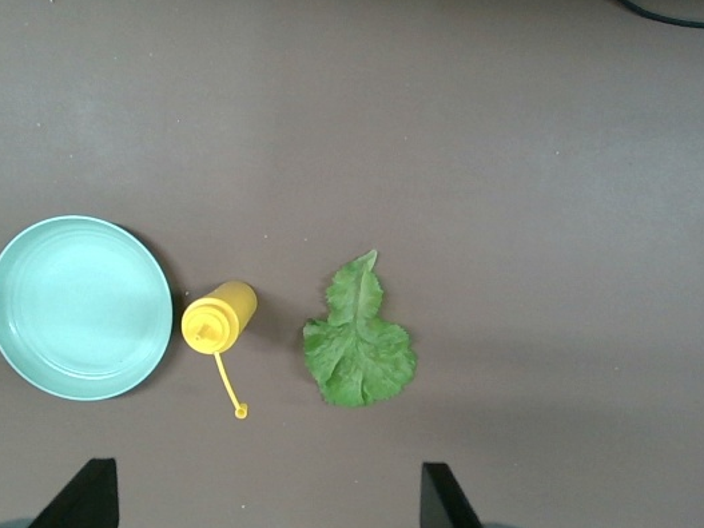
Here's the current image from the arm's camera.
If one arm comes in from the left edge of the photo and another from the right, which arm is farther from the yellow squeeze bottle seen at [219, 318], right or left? Right
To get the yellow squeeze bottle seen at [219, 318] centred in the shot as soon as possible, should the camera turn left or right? Left
